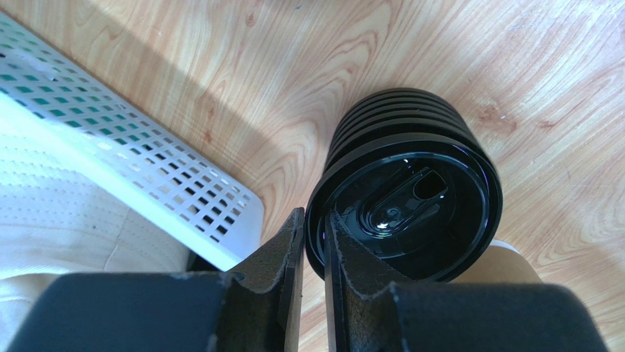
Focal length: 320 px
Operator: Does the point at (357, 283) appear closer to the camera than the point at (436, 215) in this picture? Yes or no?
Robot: yes
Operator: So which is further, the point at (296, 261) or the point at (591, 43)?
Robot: the point at (591, 43)
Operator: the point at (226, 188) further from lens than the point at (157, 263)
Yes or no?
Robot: yes
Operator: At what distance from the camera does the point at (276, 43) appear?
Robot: around 212 millimetres
